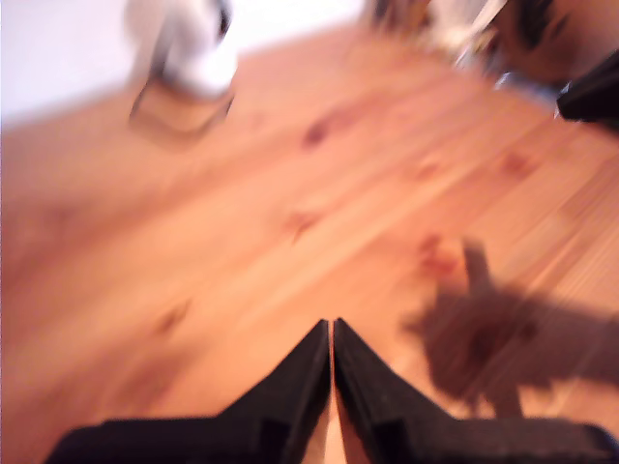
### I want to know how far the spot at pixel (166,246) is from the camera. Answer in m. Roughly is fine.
0.38m.

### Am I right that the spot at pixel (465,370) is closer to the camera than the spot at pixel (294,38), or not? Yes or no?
Yes.

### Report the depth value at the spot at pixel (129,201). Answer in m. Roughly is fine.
0.42m.

